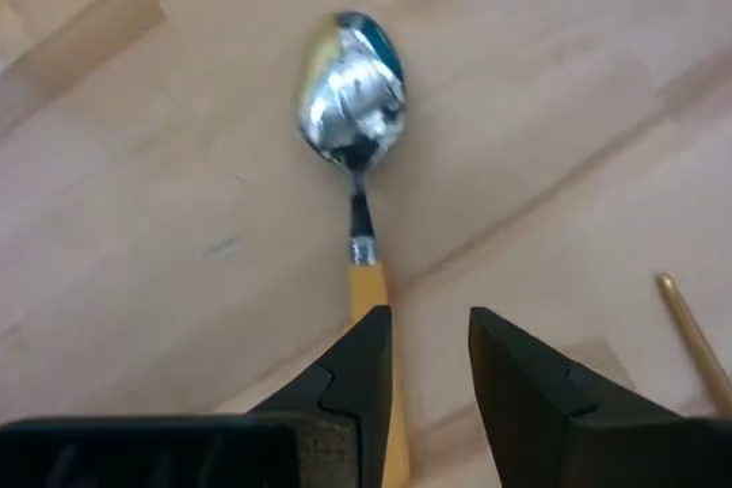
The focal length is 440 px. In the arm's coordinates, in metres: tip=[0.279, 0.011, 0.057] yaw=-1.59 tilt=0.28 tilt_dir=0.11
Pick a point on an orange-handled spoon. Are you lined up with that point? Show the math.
Orange-handled spoon: pixel (354, 122)
Where the gripper would land: (423, 283)
Error right in the image ≈ -0.025 m
Error up in the image ≈ 0.062 m
Image right, in the arm's axes = (cos(yaw), sin(yaw)) = (cos(-1.59), sin(-1.59)) = (-0.019, -1.000)
Image up, in the arm's axes = (-sin(yaw), cos(yaw)) = (1.000, -0.019)
Move = error right × image right + error up × image up = -0.025 × (-0.019, -1.000) + 0.062 × (1.000, -0.019) = (0.062, 0.024) m
Target = tip + move = (0.279, 0.011) + (0.062, 0.024) = (0.341, 0.035) m
Distance to move = √(0.062² + 0.024²) = 0.066 m
Lined up (within 0.02 m)? 0.066 ≥ 0.02, so no
